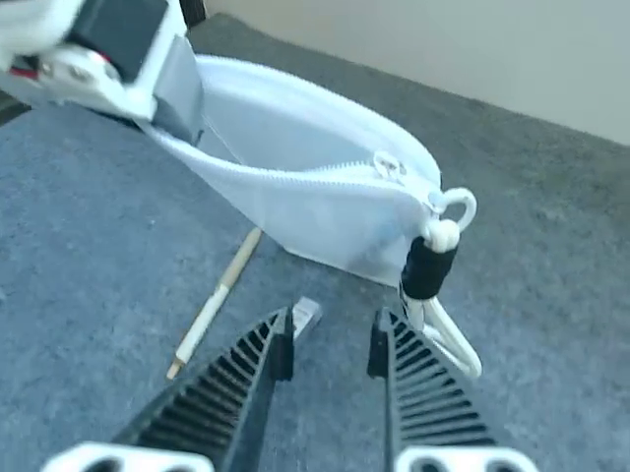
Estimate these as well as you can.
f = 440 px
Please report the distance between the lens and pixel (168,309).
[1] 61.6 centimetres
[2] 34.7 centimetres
2

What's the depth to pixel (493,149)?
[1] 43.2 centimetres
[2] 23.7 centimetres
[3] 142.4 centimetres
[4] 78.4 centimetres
1

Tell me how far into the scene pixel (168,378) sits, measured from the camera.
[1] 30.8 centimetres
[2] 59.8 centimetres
1

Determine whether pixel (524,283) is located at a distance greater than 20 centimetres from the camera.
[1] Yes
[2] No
1

